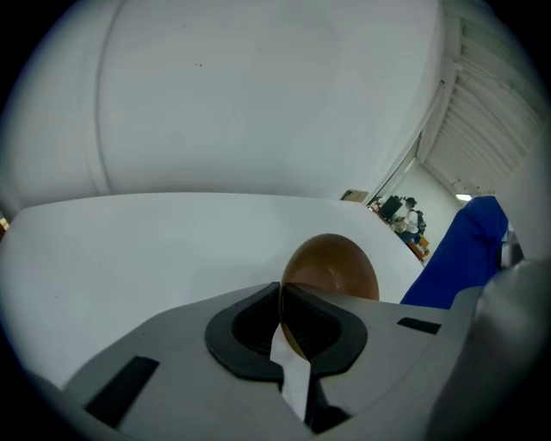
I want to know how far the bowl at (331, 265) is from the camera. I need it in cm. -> The camera is 14.5 centimetres from the bowl at (331, 265).
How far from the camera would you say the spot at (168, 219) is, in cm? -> Looks like 16.2 centimetres.
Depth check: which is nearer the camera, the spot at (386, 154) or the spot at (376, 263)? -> The spot at (376, 263) is closest.
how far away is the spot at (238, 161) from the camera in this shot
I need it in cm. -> Approximately 30.1 centimetres.
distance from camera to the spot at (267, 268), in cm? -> About 17.3 centimetres.
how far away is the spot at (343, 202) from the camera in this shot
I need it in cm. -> Estimated at 48.7 centimetres.
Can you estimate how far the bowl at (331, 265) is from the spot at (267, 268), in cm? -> Close to 8.5 centimetres.
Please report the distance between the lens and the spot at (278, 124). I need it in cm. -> It's about 27.7 centimetres away.
